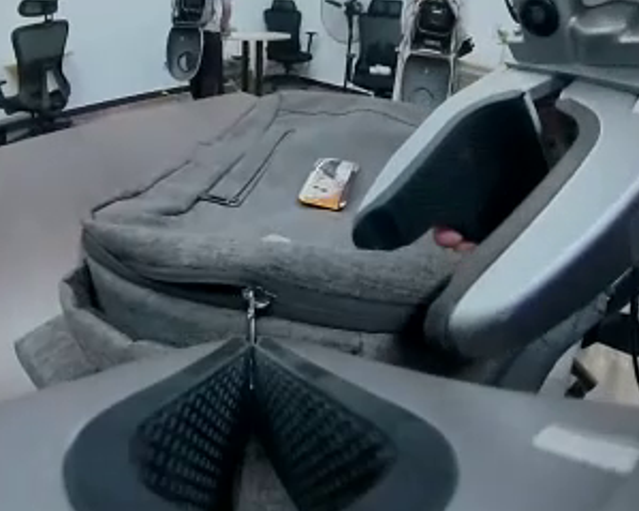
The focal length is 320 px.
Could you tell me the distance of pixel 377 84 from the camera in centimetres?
261.7

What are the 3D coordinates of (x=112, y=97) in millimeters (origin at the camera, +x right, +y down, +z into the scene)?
(-2050, -1545, 2520)

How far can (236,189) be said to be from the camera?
278 mm

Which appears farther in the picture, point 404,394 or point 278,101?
point 278,101

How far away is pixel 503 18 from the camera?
2177mm

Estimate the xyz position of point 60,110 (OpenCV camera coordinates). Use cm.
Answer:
(-189.5, -102.2, 172.6)

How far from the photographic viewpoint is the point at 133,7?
2136 millimetres

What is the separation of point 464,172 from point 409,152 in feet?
0.084

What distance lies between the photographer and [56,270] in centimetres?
22.8

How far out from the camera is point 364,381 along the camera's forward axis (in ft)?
0.269

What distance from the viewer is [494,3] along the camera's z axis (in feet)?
7.042

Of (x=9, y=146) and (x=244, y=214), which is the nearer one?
(x=244, y=214)

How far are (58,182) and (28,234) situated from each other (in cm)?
11.3

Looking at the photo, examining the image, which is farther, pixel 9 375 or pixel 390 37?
pixel 390 37

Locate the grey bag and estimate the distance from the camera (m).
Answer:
(197,214), 0.251 m

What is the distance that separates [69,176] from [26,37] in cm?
213.0

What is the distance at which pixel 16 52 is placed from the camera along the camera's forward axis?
1204mm

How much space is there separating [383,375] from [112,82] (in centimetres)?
353.5
